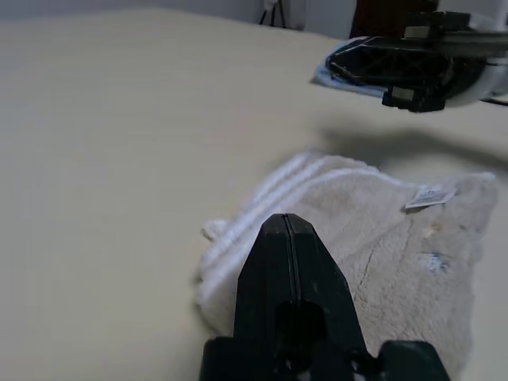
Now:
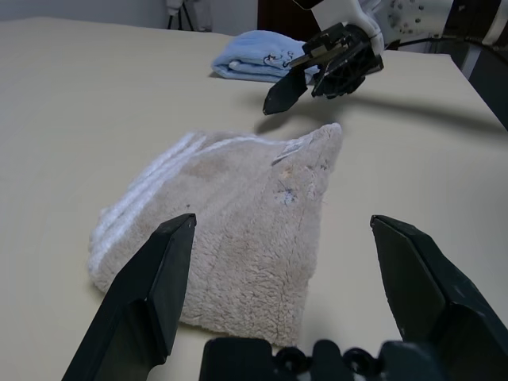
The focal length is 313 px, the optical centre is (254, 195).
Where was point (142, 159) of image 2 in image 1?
[246, 172]
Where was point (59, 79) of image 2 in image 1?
[164, 71]
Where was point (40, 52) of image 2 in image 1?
[147, 42]
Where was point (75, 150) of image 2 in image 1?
[179, 150]
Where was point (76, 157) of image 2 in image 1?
[181, 159]
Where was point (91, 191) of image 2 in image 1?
[196, 201]
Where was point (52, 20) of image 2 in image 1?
[158, 10]
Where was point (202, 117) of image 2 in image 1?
[305, 129]
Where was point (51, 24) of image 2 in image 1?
[157, 14]
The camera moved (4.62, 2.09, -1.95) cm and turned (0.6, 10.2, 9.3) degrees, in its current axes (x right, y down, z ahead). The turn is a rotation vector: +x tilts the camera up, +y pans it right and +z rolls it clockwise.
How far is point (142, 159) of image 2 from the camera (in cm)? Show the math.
Same point in image 1: (246, 172)
Lens distortion: small
With the camera's turn undone = (246, 172) rotated by (-0.6, -10.2, -9.3) degrees = (186, 181)
Shift in x = 186 - 142 = 44 px
Pixels from centre = 186 - 254 = -68 px
Depth = (focal length * move right - pixels from centre * move ahead) / shift = (313 * 4.62 - (-68) * (-1.95)) / 44 = (1446.06 - 132.6) / 44 = 1313.46 / 44 = 29.9 cm
